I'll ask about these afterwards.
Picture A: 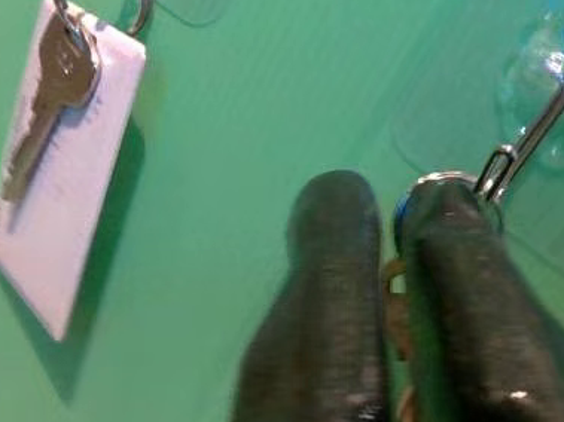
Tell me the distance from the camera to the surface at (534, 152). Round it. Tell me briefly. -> 4 inches from the camera.
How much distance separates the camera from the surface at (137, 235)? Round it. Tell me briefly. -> Approximately 7 inches.
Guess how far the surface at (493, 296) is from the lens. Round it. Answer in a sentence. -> The surface at (493, 296) sits about 3 inches away.
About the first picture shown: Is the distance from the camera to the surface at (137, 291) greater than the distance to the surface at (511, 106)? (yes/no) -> yes
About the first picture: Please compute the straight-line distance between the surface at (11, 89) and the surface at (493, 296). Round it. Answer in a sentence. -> My estimate is 7 inches.
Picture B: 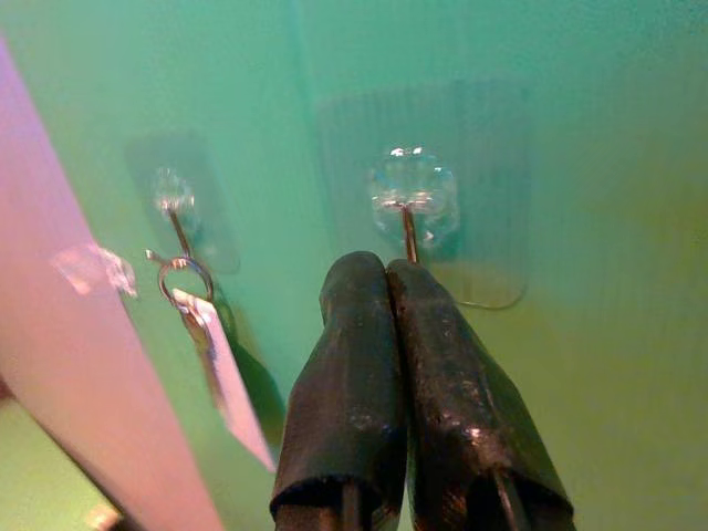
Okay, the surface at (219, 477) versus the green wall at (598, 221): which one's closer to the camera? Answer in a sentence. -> The green wall at (598, 221) is closest.
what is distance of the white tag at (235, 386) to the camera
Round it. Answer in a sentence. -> The white tag at (235, 386) sits about 8 inches away.
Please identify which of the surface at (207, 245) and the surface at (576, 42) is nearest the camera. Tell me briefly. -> Looks like the surface at (576, 42).
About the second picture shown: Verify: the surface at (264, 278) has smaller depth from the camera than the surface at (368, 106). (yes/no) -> no
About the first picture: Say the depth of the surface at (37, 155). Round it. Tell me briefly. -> Roughly 7 inches.
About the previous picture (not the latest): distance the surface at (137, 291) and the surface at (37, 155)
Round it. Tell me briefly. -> Approximately 2 inches.
